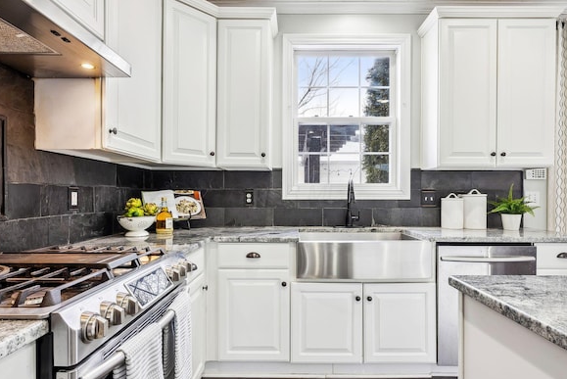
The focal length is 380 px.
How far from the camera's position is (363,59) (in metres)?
3.12

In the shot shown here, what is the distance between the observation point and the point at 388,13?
9.76 feet

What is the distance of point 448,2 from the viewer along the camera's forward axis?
2.91m

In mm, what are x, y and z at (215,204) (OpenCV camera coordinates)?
(-534, 117, 3000)

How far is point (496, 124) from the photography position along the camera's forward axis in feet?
8.63

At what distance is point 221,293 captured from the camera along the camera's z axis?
2319mm

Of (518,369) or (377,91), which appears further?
(377,91)

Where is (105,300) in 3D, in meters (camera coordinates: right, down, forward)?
(-0.49, 0.30, 1.05)

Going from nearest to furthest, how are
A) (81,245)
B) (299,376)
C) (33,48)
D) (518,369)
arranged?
(518,369), (33,48), (81,245), (299,376)

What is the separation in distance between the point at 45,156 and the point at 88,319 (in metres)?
1.22

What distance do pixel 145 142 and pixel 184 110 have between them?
428 mm

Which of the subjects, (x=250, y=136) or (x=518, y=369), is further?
(x=250, y=136)

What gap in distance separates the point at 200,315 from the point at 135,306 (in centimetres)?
106

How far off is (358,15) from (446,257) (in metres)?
1.97

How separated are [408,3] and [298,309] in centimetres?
242

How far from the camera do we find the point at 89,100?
5.63ft

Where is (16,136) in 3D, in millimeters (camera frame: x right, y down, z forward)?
(-1136, -224, 1636)

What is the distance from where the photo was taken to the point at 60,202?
1938 mm

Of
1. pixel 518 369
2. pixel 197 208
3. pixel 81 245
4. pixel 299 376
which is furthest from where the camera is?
pixel 197 208

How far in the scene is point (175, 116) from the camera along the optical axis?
243 centimetres

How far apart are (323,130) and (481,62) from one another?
1.24 metres

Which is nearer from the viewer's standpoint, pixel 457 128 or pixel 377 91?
pixel 457 128

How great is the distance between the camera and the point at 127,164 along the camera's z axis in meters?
2.61
